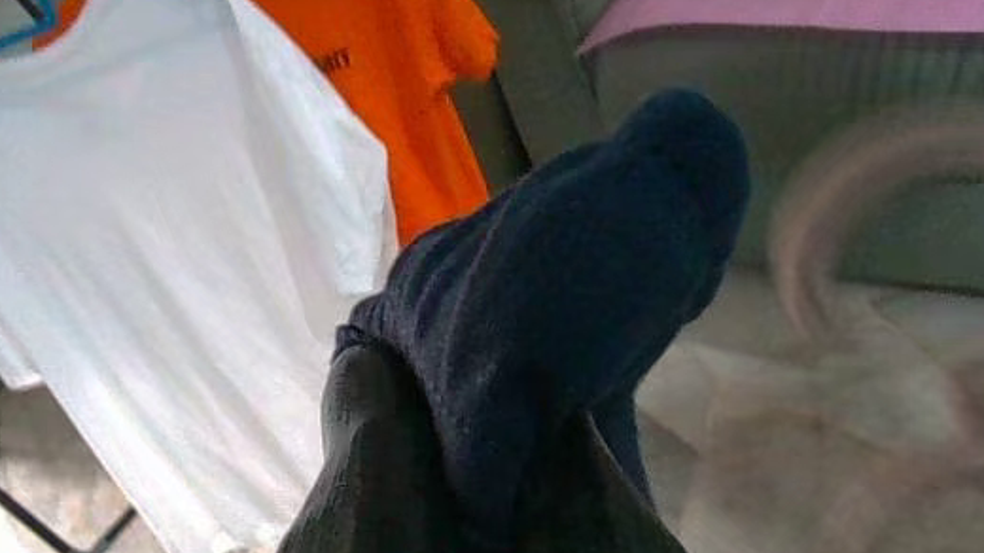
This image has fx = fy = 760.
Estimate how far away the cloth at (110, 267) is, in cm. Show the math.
Actual span ≈ 44.2 cm
Edge pixels: (3, 378), (309, 63)
Span in pixels = √((309 − 3)² + (378 − 63)²) = 439 px
Distance from the camera = focal length × actual span / span in pixels = 760 × 44.2 / 439 = 76.5 cm
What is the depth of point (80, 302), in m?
0.754
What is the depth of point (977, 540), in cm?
81.4
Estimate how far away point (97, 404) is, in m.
0.798
